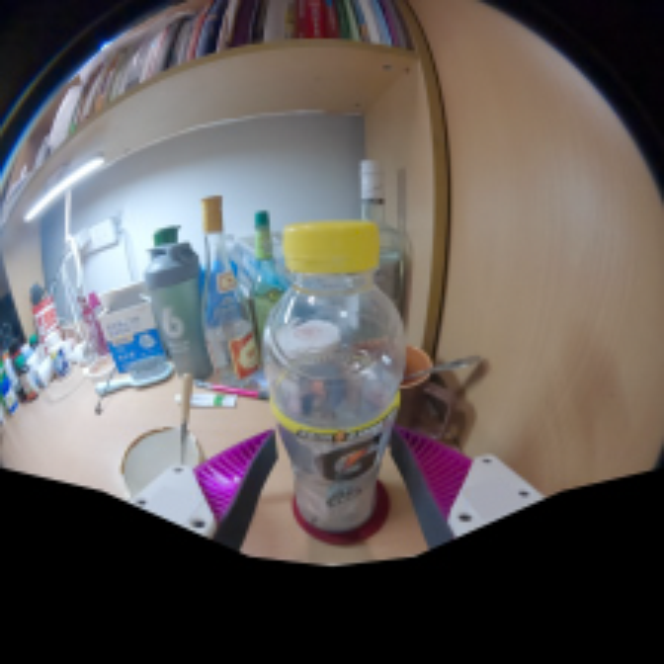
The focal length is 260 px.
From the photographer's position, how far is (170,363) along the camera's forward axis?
0.42 meters

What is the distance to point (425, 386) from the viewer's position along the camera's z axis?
0.26 metres

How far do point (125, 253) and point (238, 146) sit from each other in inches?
16.57

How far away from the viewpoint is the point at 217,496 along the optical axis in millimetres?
75

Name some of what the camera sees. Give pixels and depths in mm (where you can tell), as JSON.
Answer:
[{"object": "round red disc", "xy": [336, 532], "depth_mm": 179}, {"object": "wooden desk", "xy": [223, 446]}, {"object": "yellow cap", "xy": [336, 253], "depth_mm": 87}, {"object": "clear plastic bottle", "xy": [336, 351]}, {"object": "wooden side panel", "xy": [520, 238], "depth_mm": 154}]

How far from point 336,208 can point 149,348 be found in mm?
532

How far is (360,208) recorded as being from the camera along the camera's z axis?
60.2 centimetres

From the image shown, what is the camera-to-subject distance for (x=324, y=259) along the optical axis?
88mm

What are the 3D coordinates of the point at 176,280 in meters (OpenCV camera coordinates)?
(-0.224, -0.072, 0.315)

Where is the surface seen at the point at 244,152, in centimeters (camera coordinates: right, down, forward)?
(-21.8, -43.6, 49.5)

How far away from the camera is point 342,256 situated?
0.286ft

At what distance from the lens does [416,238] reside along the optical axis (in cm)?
28.6

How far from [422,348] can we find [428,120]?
0.27 m

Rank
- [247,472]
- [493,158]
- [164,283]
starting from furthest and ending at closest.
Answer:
[164,283], [493,158], [247,472]

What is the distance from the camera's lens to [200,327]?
370mm

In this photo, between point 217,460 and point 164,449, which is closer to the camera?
point 217,460

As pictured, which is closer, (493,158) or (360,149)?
(493,158)

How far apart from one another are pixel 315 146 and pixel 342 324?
62.0cm
